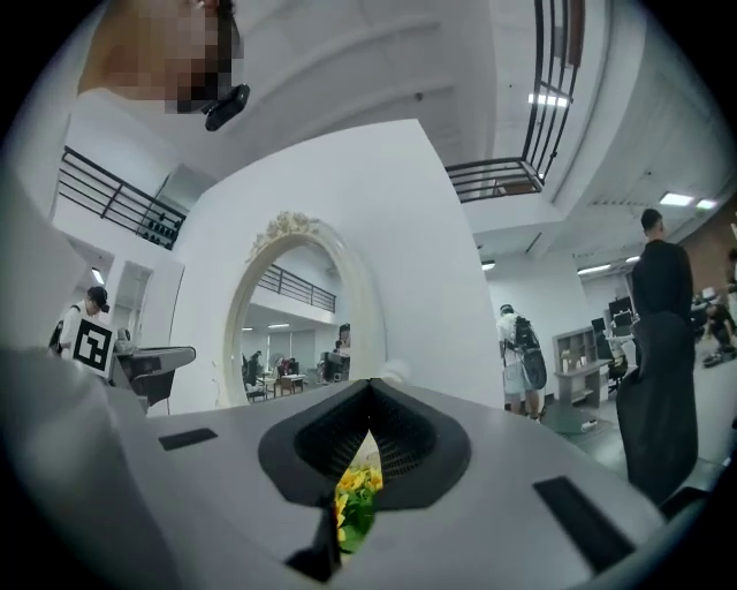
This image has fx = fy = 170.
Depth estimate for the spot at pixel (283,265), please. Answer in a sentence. The z-distance from the camera to the spot at pixel (283,265) is 0.488 m.
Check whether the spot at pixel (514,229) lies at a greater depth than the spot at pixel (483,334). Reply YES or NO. YES
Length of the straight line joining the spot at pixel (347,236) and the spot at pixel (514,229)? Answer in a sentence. The real-world distance between the spot at pixel (347,236) and the spot at pixel (514,229) is approximately 2.218 m.
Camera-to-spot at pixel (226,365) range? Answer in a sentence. The spot at pixel (226,365) appears at a camera distance of 0.424 m.
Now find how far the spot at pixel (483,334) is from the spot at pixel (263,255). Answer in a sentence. The direct distance between the spot at pixel (263,255) and the spot at pixel (483,334) works out to 0.612 m.
